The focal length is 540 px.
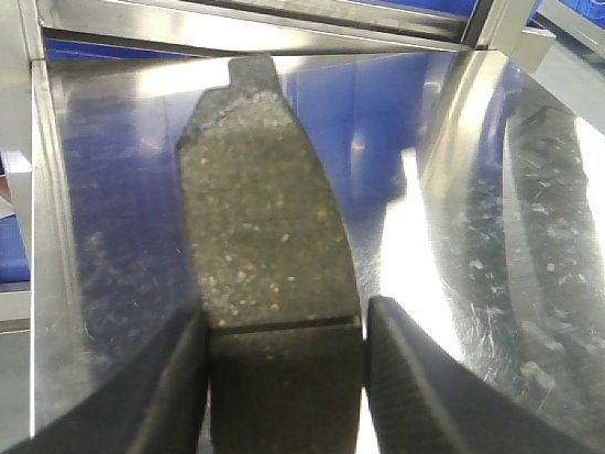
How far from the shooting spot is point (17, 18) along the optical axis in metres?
0.54

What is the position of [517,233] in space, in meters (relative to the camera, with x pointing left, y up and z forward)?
(-0.188, -0.005, 0.485)

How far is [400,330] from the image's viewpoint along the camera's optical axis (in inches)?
3.99

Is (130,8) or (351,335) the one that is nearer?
(351,335)

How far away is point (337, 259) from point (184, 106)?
468mm

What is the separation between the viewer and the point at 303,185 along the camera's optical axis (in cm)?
10.9

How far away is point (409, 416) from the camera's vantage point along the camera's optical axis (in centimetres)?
8.9

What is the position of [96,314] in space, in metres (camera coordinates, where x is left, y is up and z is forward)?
(0.130, -0.056, 0.345)

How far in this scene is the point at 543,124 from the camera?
634 mm

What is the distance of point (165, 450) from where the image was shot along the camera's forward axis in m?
0.08

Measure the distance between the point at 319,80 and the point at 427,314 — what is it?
1.129 ft

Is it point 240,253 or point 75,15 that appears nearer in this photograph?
point 240,253

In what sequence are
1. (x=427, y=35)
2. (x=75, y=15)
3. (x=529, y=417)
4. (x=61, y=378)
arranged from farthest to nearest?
(x=427, y=35), (x=75, y=15), (x=61, y=378), (x=529, y=417)

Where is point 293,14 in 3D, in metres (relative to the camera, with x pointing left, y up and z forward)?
(0.012, 0.278, 0.700)

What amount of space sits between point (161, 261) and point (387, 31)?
530mm

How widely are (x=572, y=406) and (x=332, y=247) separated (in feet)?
1.05

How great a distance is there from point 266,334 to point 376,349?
0.02 m

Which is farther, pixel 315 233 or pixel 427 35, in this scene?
pixel 427 35

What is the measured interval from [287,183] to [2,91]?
592 mm

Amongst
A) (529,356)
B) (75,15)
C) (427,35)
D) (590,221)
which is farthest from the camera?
(427,35)

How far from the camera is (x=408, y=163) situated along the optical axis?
1.772 feet

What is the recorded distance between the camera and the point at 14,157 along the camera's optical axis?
64.3cm

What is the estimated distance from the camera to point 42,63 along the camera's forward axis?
565 mm
